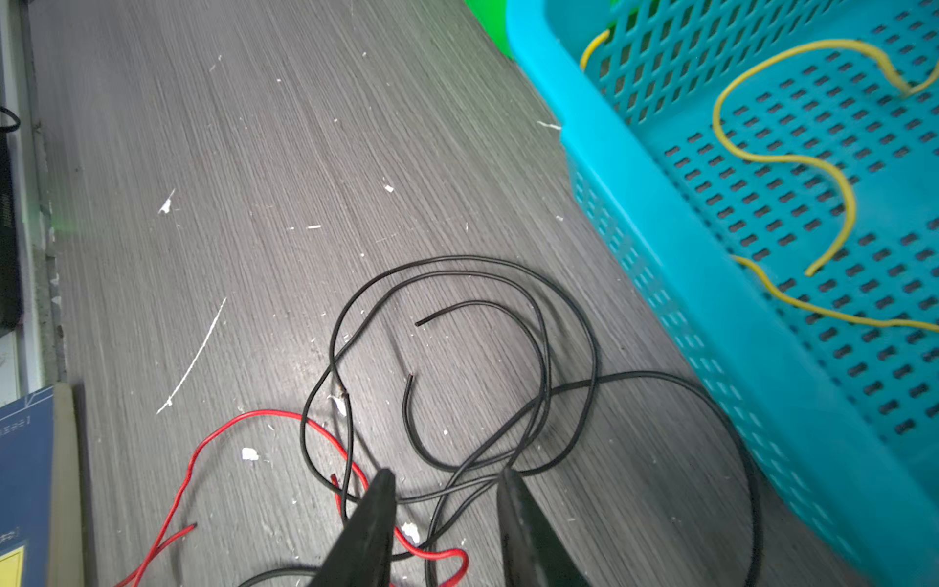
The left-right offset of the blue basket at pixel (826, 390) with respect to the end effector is 0.081 meters to the right.
